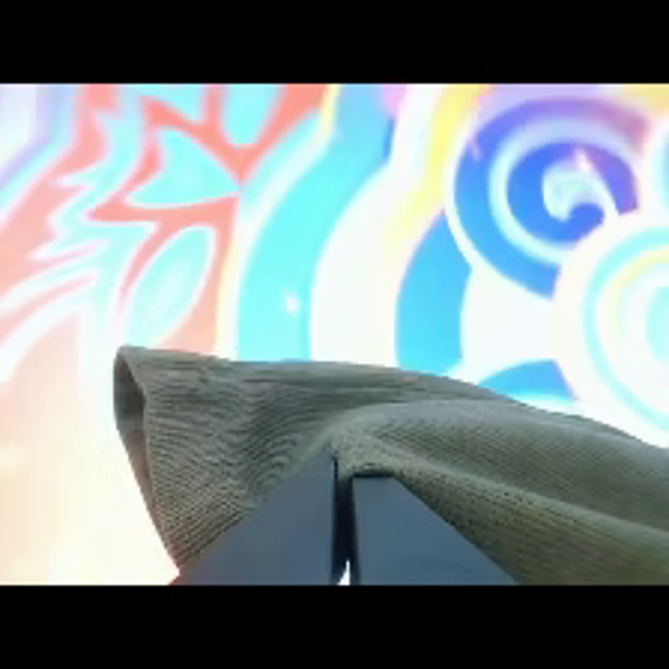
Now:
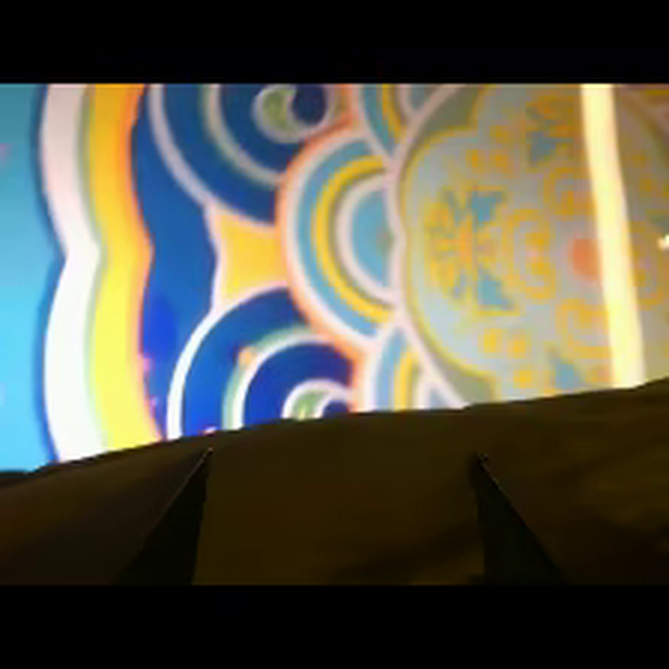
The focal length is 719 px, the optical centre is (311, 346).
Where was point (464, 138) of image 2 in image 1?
out of view
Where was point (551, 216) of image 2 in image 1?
out of view
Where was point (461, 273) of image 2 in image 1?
out of view
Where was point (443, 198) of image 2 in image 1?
out of view
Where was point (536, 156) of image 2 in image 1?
out of view
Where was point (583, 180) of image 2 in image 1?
out of view
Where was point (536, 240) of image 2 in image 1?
out of view
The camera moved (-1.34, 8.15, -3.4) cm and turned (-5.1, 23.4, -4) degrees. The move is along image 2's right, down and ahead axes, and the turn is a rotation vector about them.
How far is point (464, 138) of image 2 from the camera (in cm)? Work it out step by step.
In image 1: out of view, so can't triangulate
Depth ≈ 62.1 cm
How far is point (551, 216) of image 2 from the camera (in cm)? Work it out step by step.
In image 1: out of view, so can't triangulate
Depth ≈ 64.0 cm
